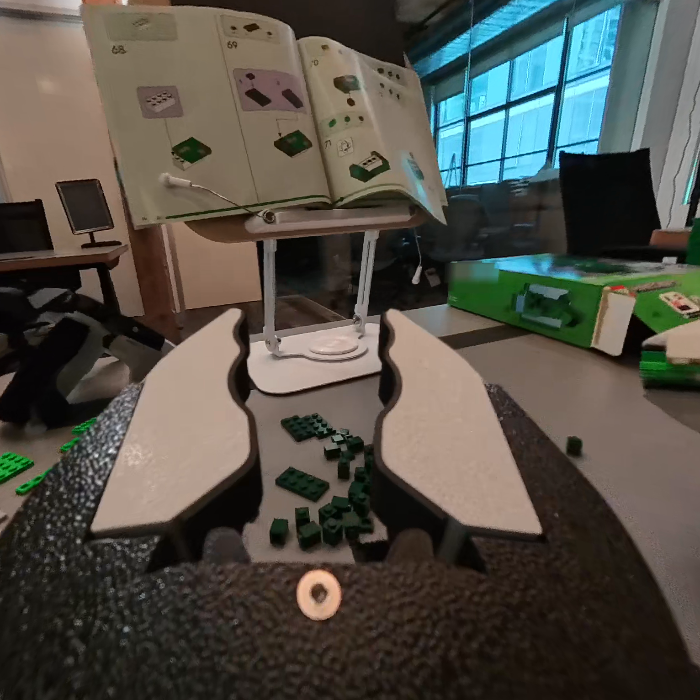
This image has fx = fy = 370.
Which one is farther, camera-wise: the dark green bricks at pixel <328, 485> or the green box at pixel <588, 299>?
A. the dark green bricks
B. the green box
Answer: B
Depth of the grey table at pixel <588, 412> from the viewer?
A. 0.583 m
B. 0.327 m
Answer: B
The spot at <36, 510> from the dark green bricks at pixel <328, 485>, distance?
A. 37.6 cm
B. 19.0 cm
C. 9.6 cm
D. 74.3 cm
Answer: B
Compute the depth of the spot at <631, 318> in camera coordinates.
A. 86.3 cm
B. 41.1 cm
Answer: B
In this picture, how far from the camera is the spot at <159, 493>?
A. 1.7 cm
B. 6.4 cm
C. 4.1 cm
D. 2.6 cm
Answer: B
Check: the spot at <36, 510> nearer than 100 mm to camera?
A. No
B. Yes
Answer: B
